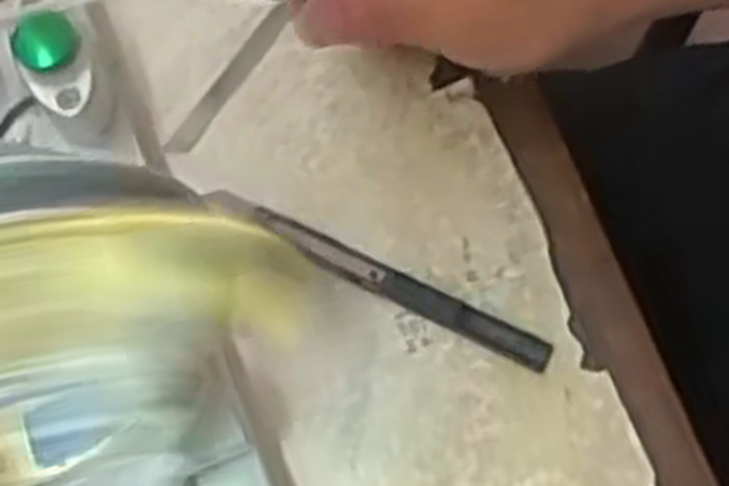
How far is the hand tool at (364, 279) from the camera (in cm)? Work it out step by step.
Opposite edges: (202, 194), (548, 360)
Real span across the line of sight: about 14.6 cm
Span in pixels = sqrt((548 - 202)^2 + (360 - 194)^2) = 384 px
Focal length: about 1170 px
Distance = focal length * real span / span in pixels = 1170 * 14.6 / 384 = 44.5 cm
